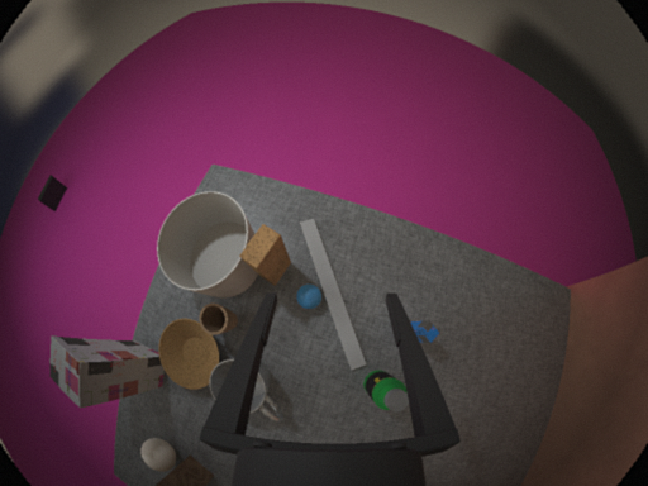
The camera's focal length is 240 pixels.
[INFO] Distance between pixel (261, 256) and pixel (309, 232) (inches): 6
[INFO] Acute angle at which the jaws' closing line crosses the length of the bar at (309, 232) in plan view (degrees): 71
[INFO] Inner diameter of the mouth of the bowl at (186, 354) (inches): 5
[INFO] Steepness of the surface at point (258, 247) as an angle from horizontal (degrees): 0
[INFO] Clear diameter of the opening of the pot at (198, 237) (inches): 6
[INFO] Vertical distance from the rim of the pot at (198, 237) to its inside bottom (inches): 4
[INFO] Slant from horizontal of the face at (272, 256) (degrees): 89
